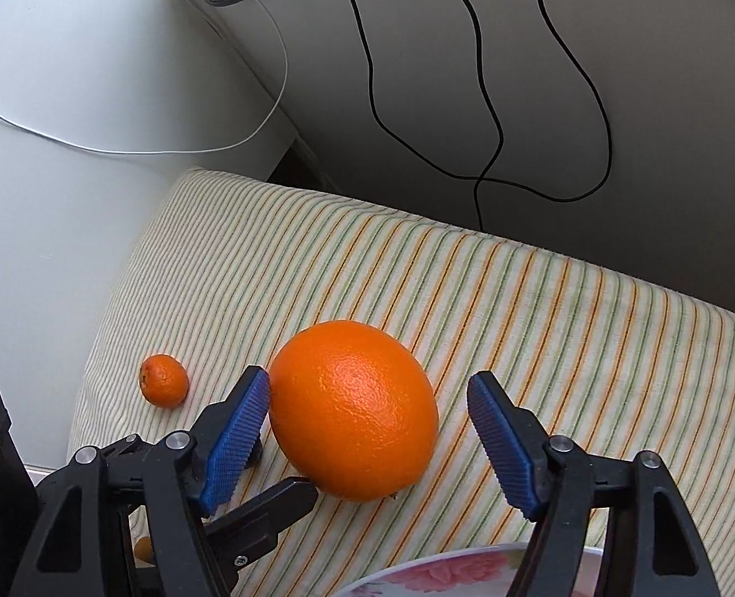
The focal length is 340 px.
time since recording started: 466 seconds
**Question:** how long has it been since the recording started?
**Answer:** it's been 466 seconds since the recording started.

**Question:** Work out how far the large orange seen at column 355, row 412 is from the camera's viewpoint. In cm, please.
**Answer:** 10.1 cm.

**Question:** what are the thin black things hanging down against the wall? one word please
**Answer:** cables

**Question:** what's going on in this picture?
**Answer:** a black gripper with blue pads is reaching around a big orange fruit on striped fabric, with a smaller orange fruit off to the left and part of a floral dish at the bottom.

**Question:** Is the striped cloth seen at column 556, row 324 less than 8 cm away from where the picture was taken?
**Answer:** No.

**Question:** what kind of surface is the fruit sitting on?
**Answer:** a striped fabric surface

